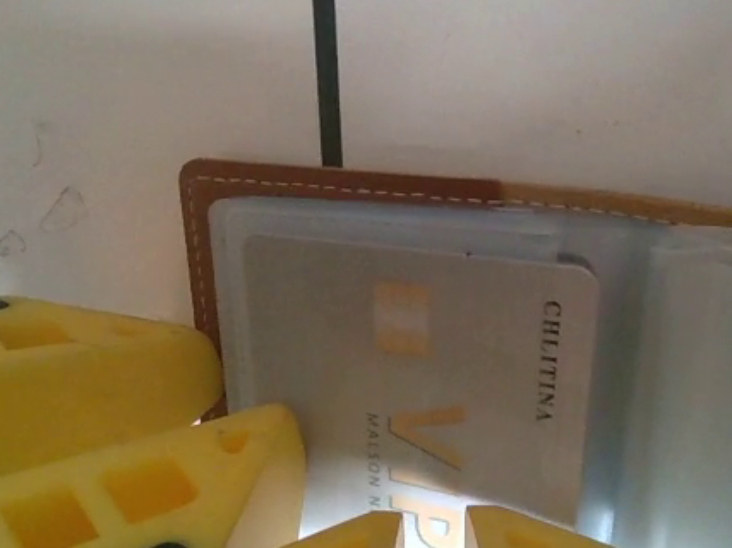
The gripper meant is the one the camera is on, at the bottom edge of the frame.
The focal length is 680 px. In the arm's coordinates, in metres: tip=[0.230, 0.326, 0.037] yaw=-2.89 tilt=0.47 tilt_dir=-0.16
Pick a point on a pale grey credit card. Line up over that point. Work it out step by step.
Pale grey credit card: pixel (432, 372)
Going straight down, the gripper lands at: (464, 502)
Error right in the picture ≈ -0.005 m
Error up in the picture ≈ 0.020 m
Picture right, in the arm's axes = (cos(yaw), sin(yaw)) = (cos(-2.89), sin(-2.89)) = (-0.969, -0.249)
Picture up, in the arm's axes = (-sin(yaw), cos(yaw)) = (0.249, -0.969)
Move = error right · picture right + error up · picture up = -0.005 · (-0.969, -0.249) + 0.020 · (0.249, -0.969) = (0.010, -0.018) m
Goal = tip + move = (0.230, 0.326) + (0.010, -0.018) = (0.240, 0.308) m
Length of the move = √(0.010² + (-0.018)²) = 0.021 m
Lined up already (within 0.02 m)? 0.021 ≥ 0.02, so no
